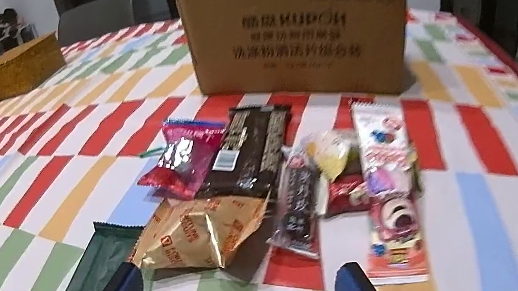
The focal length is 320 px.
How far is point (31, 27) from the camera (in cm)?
172.8
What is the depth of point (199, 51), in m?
0.334
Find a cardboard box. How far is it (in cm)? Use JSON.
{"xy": [279, 20], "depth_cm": 28.7}
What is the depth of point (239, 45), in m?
0.319
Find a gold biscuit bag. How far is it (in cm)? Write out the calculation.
Position in the image: (187, 234)
Edge pixels: (198, 199), (199, 267)
Apparent size = √((199 - 198)² + (267 - 199)²) = 68 px
Physical size ≈ 4.2 cm
Distance = focal length × physical size / apparent size = 320 × 4.2 / 68 = 19.8 cm
